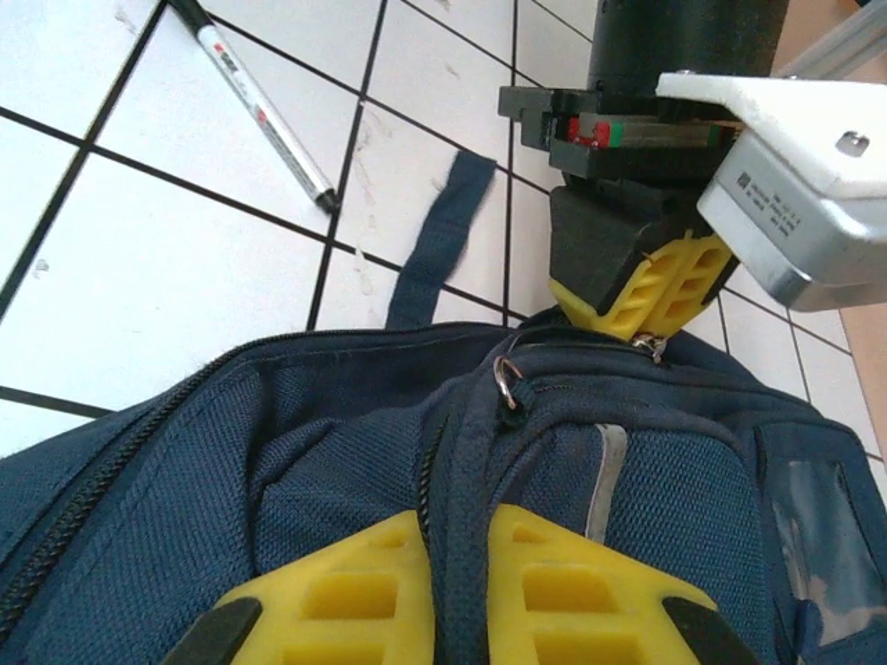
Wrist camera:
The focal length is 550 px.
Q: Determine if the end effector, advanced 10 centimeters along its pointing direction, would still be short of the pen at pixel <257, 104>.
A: Yes.
